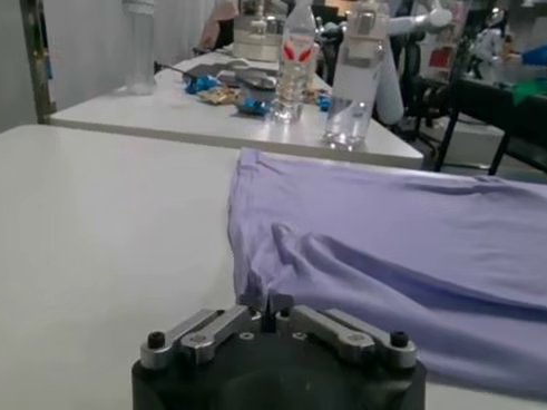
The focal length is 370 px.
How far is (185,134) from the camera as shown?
0.552 metres

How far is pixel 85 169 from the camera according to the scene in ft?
1.241

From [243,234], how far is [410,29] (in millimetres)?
1833

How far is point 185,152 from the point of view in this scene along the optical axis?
46.9 cm

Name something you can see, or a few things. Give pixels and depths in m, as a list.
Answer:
- shirt (410,256): 0.307 m

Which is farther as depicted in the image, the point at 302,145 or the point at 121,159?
the point at 302,145

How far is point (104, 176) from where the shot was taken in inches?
14.48

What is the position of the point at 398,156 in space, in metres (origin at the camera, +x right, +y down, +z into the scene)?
(0.189, -0.074, 0.579)

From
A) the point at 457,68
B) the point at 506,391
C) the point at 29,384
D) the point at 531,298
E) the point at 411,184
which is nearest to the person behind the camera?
the point at 29,384

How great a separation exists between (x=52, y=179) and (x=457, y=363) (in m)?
0.373

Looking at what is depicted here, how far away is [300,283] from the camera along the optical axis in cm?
26.5

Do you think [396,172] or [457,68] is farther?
[457,68]

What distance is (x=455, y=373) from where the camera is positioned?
9.46 inches

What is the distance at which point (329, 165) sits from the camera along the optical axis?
48.6cm

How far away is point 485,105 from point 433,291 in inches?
105.77

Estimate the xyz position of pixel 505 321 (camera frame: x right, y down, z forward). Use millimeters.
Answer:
(160, 81, 265)

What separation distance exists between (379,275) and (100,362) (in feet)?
0.659

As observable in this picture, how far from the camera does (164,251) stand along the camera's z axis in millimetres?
267
